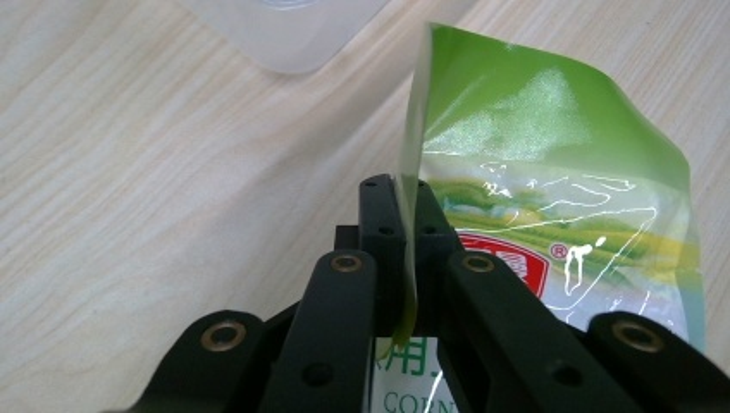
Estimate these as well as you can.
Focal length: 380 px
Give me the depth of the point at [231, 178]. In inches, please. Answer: 5.8 inches.
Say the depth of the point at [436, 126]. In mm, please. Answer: 158 millimeters.
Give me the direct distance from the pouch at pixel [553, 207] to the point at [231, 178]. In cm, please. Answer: 12.9 centimeters.
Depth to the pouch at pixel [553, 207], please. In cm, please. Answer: 15.1 centimeters.
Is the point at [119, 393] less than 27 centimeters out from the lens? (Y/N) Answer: Y.
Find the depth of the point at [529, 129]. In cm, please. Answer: 15.8 centimeters.
